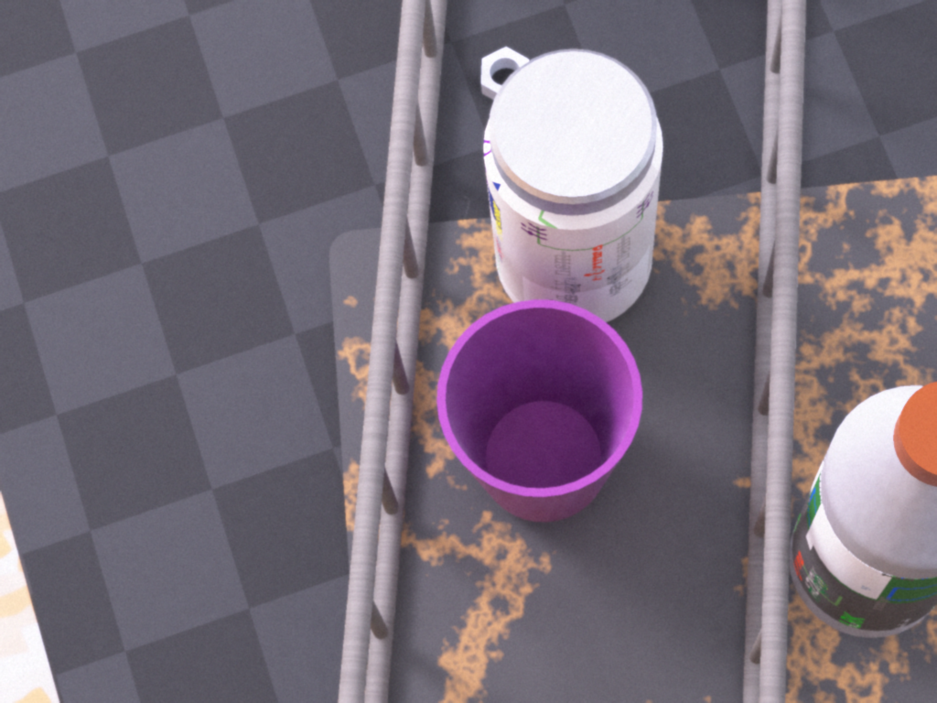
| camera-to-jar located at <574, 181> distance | 72.2 cm. |
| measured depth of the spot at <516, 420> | 83.6 cm. |
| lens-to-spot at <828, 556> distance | 73.2 cm. |
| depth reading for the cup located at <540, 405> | 83.8 cm. |
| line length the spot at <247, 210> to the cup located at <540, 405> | 14.8 cm. |
